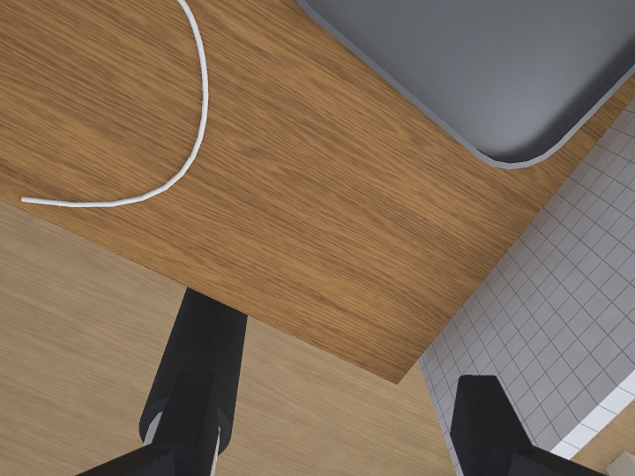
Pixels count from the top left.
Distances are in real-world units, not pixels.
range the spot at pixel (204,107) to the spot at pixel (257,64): 5.1 cm
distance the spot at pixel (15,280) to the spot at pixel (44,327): 13.9 cm
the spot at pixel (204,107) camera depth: 40.0 cm
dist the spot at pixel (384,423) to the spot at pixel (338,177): 121.3 cm
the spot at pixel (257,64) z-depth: 39.2 cm
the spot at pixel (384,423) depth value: 148.9 cm
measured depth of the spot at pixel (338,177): 43.2 cm
